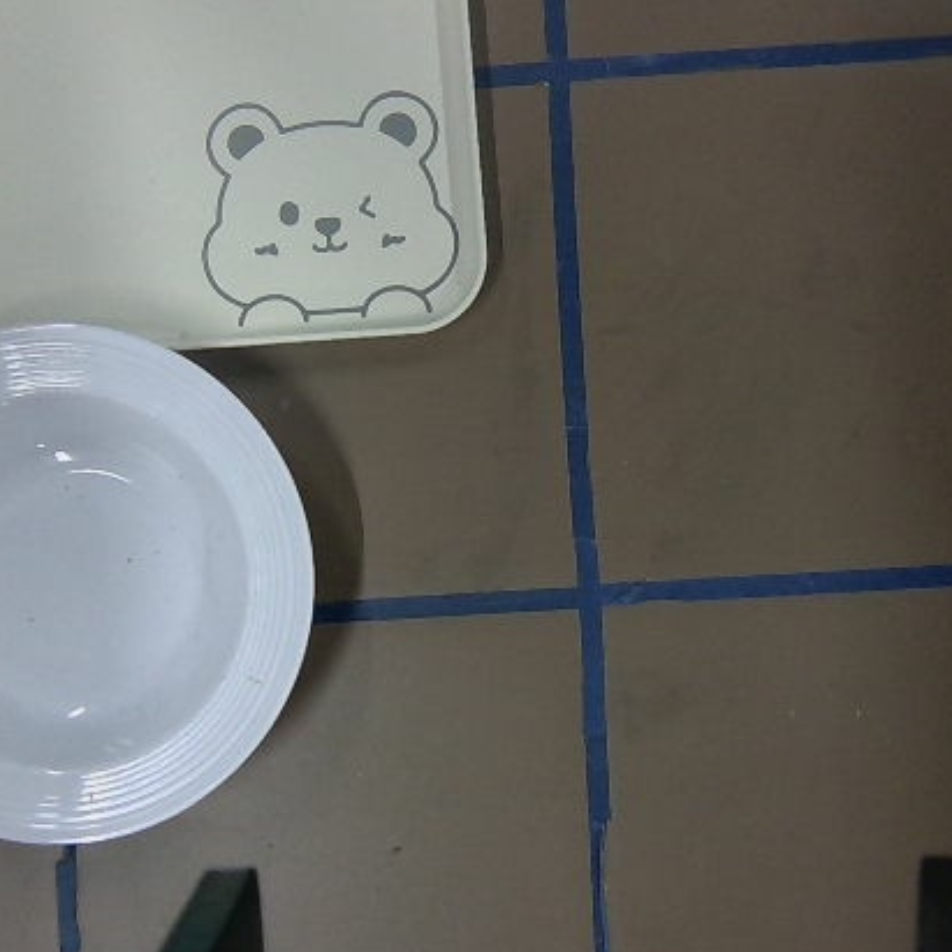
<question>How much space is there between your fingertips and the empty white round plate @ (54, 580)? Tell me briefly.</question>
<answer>392 millimetres in a straight line.</answer>
